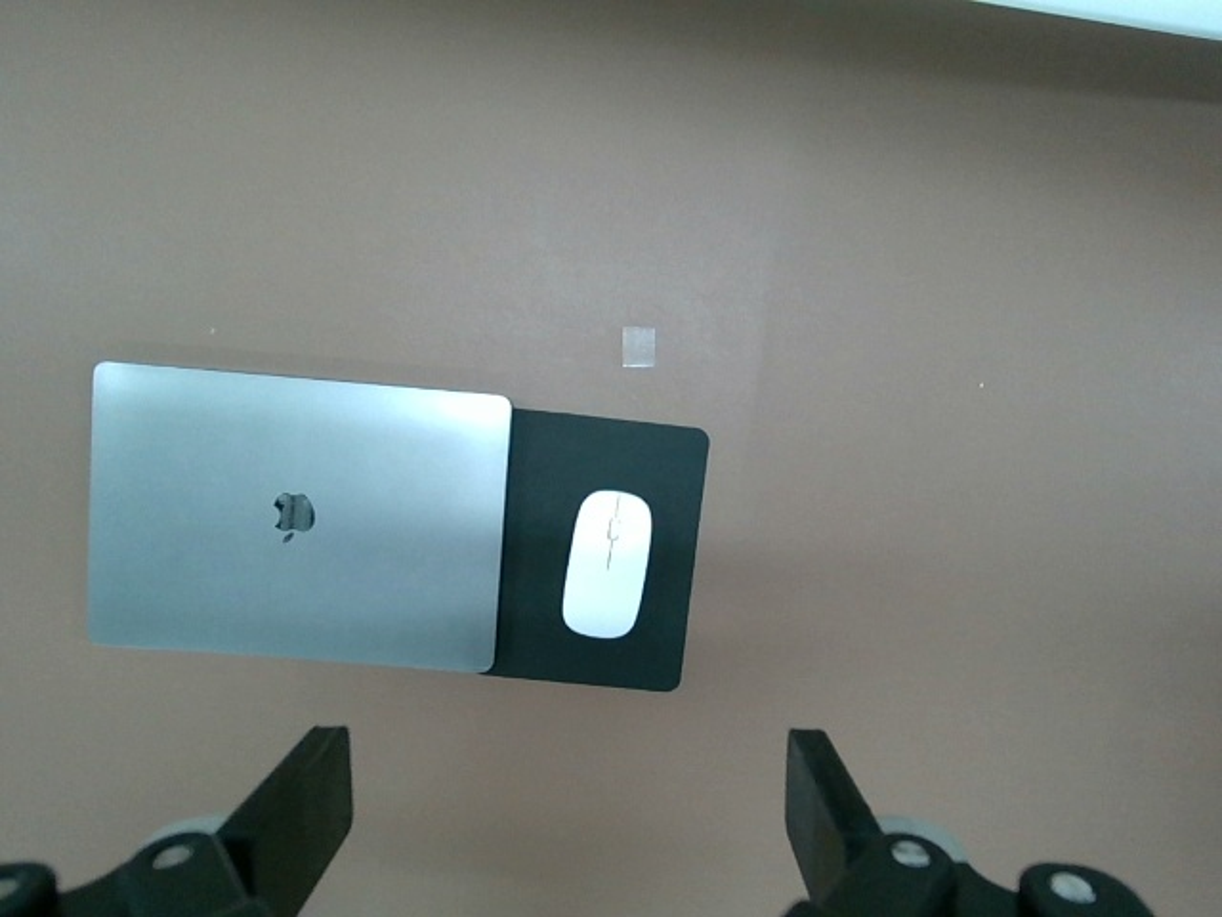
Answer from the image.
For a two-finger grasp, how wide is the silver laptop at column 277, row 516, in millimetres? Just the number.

208

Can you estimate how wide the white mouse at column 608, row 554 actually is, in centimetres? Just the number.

6

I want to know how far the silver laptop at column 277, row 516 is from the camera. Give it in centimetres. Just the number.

55

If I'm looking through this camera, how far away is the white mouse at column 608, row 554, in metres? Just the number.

0.56

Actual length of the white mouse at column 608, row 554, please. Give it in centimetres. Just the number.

11

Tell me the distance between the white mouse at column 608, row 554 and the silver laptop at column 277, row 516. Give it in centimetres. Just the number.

25

